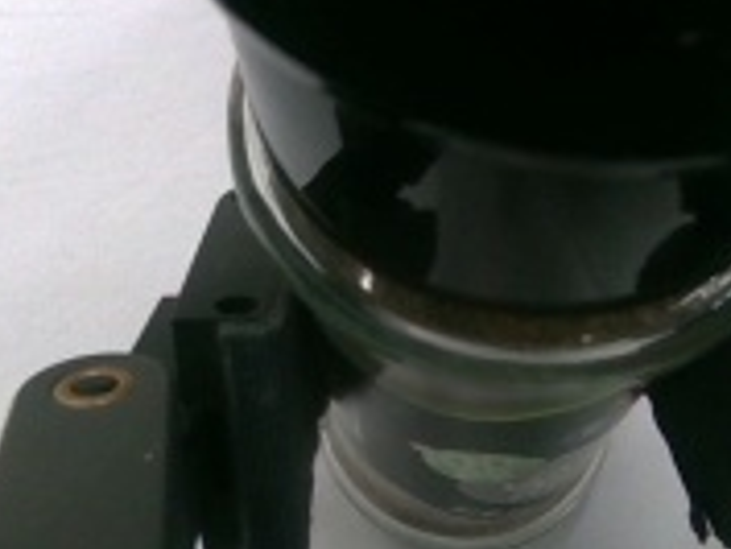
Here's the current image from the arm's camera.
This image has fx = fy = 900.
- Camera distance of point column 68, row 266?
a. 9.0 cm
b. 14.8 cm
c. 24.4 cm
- b. 14.8 cm
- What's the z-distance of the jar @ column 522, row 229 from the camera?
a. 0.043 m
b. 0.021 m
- a. 0.043 m
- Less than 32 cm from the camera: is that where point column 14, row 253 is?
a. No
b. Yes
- b. Yes
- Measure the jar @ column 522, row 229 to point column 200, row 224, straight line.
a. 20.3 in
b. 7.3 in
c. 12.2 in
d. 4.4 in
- d. 4.4 in
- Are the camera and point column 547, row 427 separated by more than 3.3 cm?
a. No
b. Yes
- b. Yes
